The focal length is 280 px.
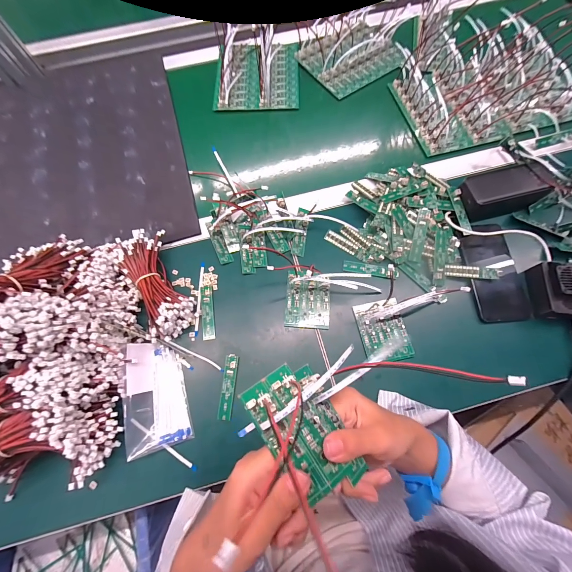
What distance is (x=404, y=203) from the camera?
0.436 meters

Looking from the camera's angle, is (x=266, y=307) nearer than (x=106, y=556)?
Yes

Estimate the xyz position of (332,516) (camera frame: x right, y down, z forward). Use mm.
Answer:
(69, 342, 407)

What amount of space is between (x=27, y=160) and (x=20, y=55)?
27.5cm

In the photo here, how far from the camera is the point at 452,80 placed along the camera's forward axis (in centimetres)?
51.9

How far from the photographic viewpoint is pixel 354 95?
0.552m

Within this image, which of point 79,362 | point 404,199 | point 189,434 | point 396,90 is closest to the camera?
point 79,362

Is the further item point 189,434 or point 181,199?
point 181,199

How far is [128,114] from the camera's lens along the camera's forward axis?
544 mm

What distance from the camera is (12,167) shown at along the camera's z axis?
0.507 m

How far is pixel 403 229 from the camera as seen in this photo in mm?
423

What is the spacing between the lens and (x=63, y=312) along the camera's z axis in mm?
308

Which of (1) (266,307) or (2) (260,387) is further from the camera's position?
(1) (266,307)

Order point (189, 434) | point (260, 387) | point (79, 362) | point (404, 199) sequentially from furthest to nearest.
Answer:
point (404, 199), point (189, 434), point (79, 362), point (260, 387)

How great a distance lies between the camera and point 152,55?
59.9 cm

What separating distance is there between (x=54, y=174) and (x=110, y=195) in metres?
0.121

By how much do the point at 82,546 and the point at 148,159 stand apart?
0.788 m

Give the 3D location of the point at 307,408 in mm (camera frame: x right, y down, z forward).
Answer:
(17, 94, 210)

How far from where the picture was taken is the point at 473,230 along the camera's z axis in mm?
441

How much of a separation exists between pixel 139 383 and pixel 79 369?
2.92 inches

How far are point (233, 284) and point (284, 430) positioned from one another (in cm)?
27.0

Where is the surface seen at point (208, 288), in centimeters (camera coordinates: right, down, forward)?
(-12.2, 0.5, 43.0)

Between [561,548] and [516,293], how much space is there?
28.6cm
